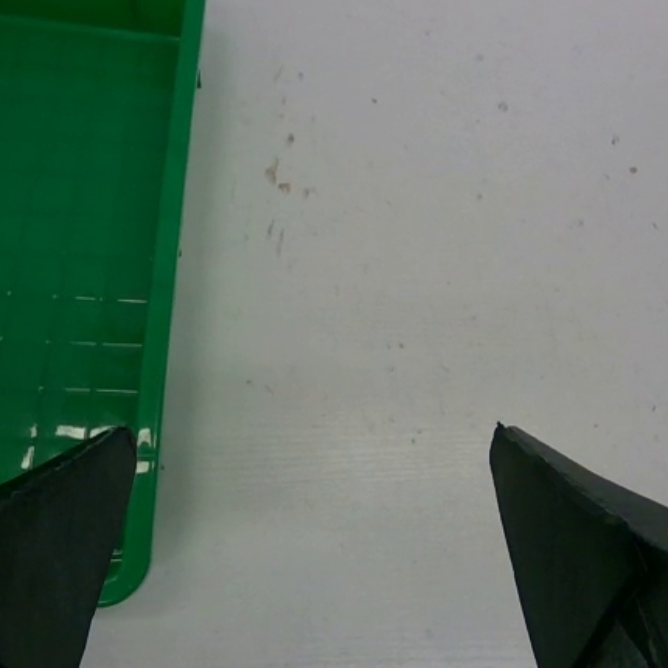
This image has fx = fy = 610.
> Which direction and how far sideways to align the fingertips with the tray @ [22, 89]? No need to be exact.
Left by 203 mm.
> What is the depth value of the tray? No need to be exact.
384 mm.
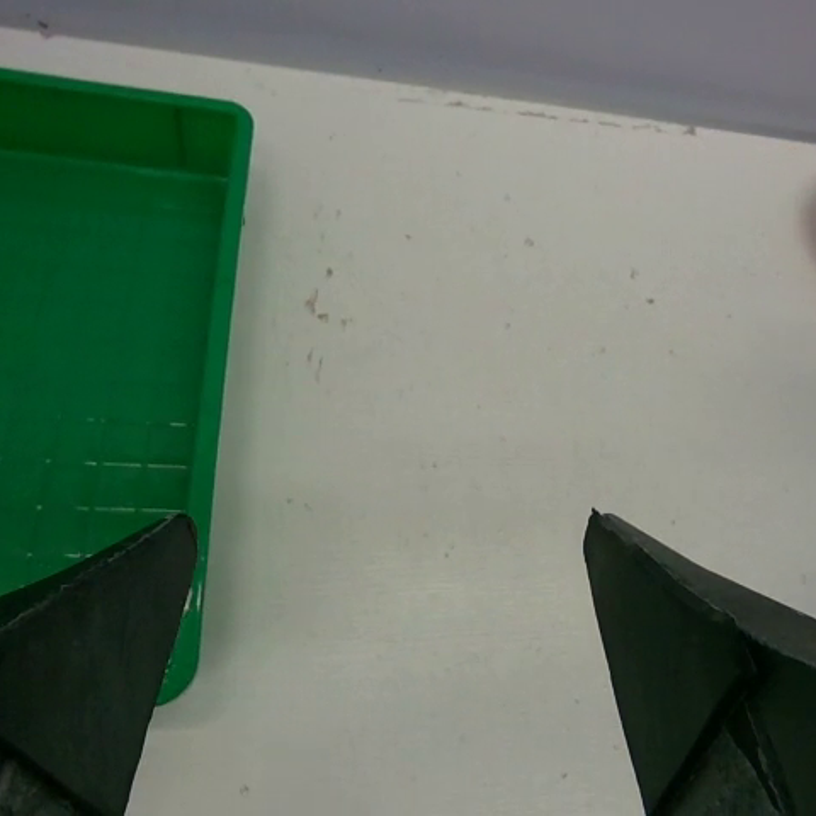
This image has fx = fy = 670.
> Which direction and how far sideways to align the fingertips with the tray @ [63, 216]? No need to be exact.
Left by 242 mm.
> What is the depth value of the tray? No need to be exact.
444 mm.
